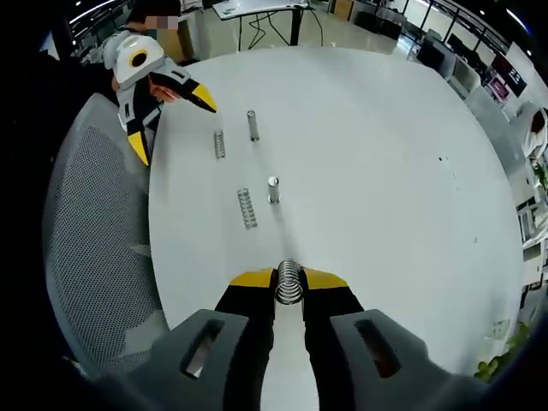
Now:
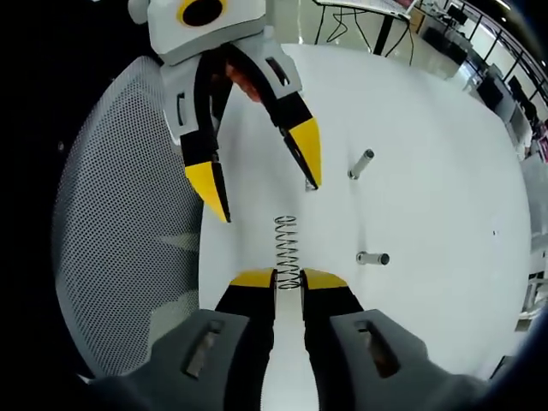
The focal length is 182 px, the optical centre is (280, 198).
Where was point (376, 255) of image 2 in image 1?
[272, 185]
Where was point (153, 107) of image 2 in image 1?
[105, 130]
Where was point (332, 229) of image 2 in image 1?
[242, 183]
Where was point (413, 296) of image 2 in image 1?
[349, 227]
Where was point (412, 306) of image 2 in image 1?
[351, 238]
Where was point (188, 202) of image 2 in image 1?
[138, 196]
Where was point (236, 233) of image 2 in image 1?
[171, 205]
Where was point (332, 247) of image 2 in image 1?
[245, 196]
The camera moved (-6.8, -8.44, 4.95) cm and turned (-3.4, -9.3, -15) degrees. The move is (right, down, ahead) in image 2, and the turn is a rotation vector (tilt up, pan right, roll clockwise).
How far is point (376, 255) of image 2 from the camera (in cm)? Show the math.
Same point in image 1: (272, 185)
Lens distortion: too large to triangulate
Depth by eye ~ 16.3 cm
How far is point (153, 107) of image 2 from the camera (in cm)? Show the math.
Same point in image 1: (105, 130)
Lens distortion: too large to triangulate
Depth by eye ~ 17.0 cm
